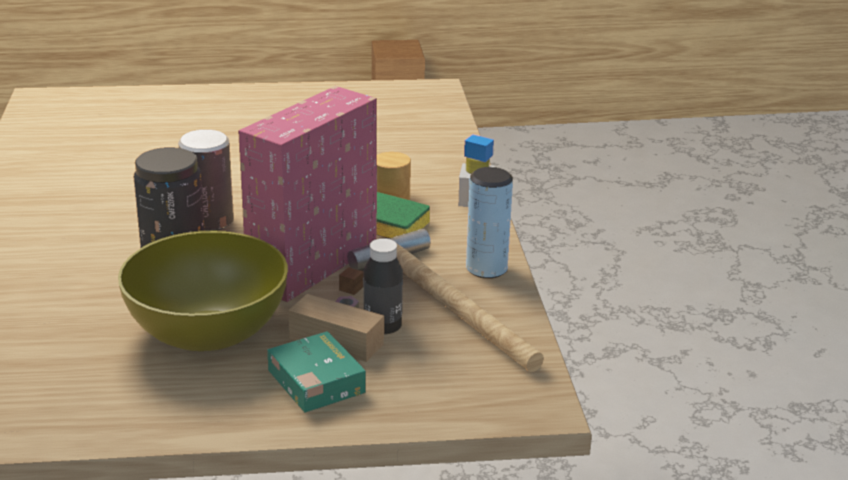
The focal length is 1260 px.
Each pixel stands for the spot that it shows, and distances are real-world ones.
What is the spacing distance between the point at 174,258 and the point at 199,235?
0.132 ft

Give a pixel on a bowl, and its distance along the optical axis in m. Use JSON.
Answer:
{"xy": [203, 287], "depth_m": 1.508}

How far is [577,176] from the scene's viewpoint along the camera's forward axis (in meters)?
4.028

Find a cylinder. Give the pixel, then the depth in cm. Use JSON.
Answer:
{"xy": [394, 174], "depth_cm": 172.2}

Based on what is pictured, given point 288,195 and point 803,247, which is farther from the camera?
point 803,247

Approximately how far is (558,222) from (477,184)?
2.254 m

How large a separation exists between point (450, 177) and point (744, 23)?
2791mm

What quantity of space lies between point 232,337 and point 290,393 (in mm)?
94

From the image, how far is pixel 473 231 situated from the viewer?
1.552m

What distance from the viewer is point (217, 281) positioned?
1.510 meters

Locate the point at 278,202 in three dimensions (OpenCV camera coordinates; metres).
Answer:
(-0.169, -0.043, 1.458)

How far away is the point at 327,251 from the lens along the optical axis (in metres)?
1.556

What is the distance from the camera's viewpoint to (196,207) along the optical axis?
1.562 m

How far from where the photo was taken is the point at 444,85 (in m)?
2.147

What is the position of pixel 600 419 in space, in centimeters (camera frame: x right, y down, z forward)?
(40.7, 41.3, 289.8)

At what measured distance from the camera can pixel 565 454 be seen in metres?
1.314

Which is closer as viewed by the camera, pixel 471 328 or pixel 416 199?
pixel 471 328

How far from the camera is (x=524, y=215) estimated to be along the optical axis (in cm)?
378.3
